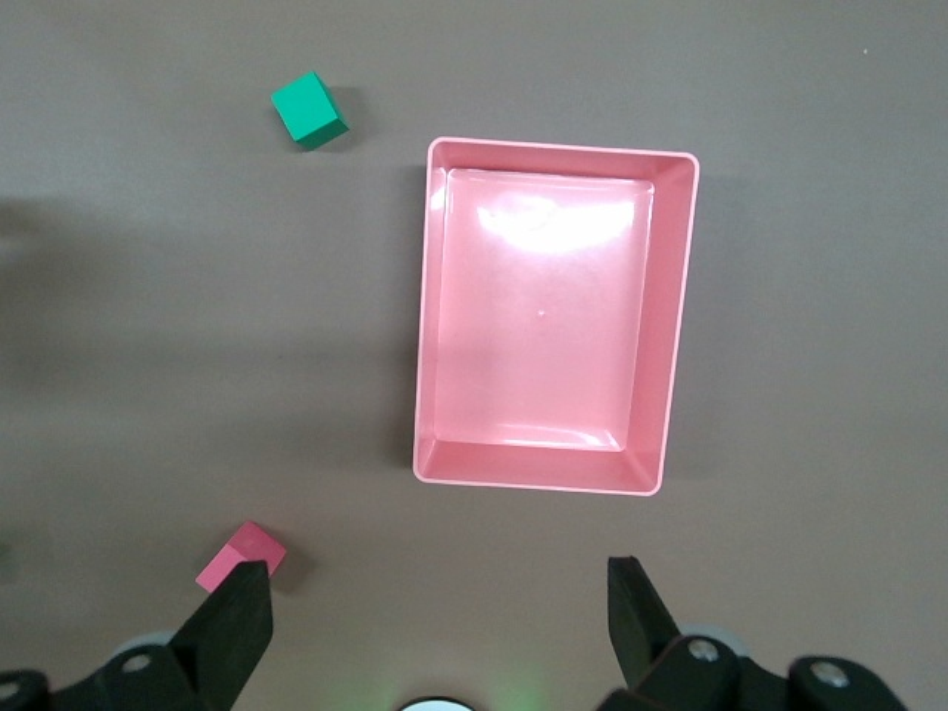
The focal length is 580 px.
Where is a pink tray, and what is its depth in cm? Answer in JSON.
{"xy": [557, 245], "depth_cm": 61.2}
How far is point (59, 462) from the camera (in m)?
0.665
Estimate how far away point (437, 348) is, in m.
0.631
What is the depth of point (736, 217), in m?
0.602
